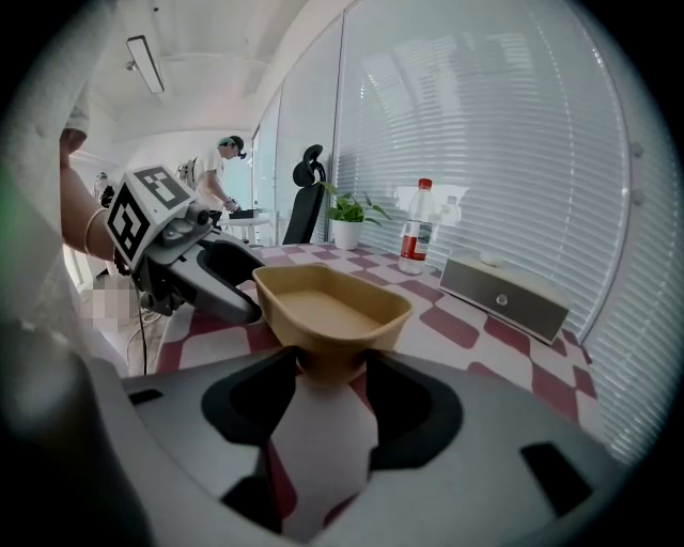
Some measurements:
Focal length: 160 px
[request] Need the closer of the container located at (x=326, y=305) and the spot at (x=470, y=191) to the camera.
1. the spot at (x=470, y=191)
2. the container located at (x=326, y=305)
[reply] 2.
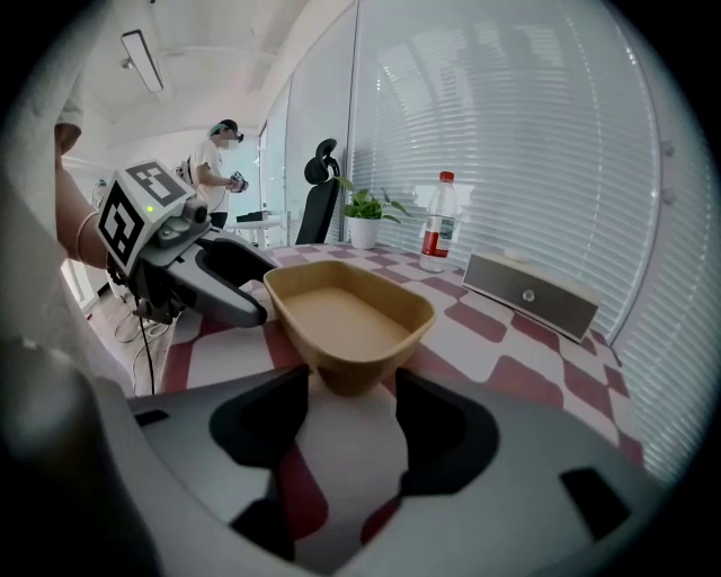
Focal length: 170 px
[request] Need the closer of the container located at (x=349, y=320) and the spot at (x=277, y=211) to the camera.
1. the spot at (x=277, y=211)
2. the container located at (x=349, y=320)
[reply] 2.
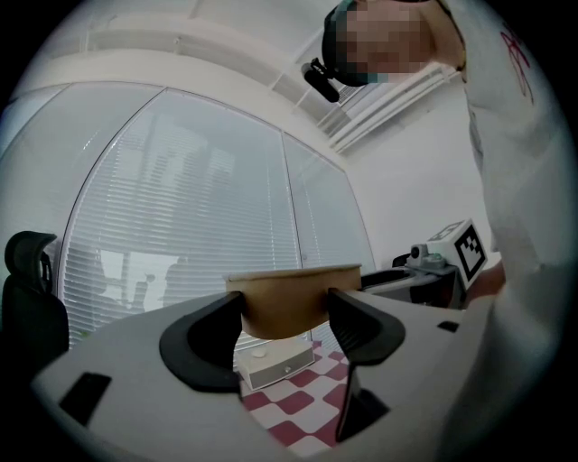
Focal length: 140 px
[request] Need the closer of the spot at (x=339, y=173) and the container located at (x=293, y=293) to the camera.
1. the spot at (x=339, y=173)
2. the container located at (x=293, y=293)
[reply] 2.
